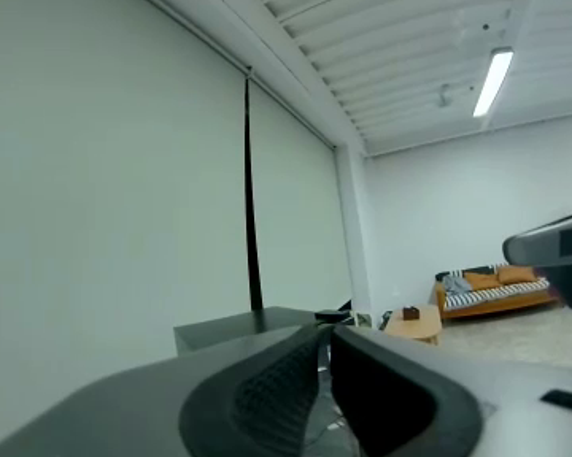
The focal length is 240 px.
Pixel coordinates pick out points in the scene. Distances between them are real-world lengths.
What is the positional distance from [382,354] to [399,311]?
2.757 m

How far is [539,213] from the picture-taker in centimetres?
243.2

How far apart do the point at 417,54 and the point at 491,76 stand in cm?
74.7

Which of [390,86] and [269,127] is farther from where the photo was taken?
[390,86]

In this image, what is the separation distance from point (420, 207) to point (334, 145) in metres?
1.713

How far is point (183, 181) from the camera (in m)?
1.110

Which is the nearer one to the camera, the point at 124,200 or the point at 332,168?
the point at 124,200

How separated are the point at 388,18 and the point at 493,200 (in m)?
3.066

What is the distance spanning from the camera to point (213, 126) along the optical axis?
51.38 inches

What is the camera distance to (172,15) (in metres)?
1.009

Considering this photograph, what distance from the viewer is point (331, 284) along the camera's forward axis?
7.727 feet

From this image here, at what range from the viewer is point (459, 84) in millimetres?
2106

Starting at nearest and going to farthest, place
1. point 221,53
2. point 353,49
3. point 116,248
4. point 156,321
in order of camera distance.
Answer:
point 116,248
point 156,321
point 221,53
point 353,49

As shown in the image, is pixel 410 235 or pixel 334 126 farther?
pixel 410 235

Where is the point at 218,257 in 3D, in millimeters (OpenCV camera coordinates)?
(-350, 153, 1244)

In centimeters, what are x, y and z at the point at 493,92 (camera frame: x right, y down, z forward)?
(208.0, -137.6, 166.9)

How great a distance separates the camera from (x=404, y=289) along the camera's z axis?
11.342 ft

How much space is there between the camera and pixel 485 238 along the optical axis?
2.884 metres

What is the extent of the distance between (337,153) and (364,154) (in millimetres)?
875

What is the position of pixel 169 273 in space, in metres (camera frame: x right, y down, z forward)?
(-0.495, 0.194, 0.988)

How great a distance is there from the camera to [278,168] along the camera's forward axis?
183.6cm

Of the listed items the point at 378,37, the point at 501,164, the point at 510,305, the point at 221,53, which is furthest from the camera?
the point at 501,164

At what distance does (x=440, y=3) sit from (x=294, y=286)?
2.484 meters
